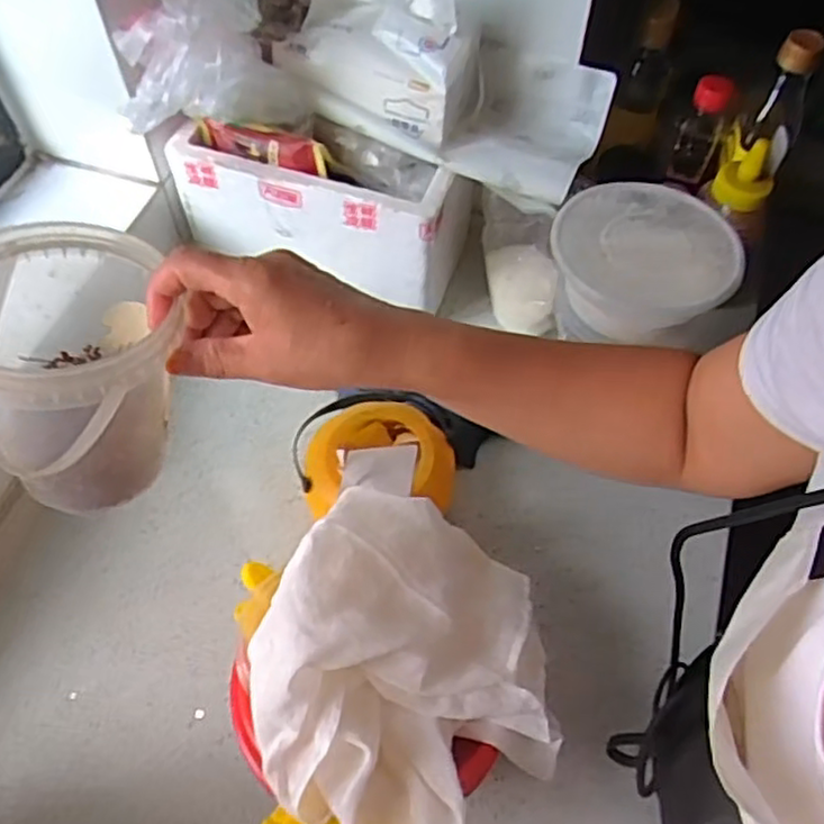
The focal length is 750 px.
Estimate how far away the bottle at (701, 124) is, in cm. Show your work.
Edge pixels: (719, 75), (679, 184)
Actual size ≈ 11.4 cm
Size in pixels = √((719 − 679)² + (184 − 75)²) = 116 px
Distance from the camera = focal length × actual size ÷ size in pixels = 750 × 11.4 ÷ 116 = 73.7 cm
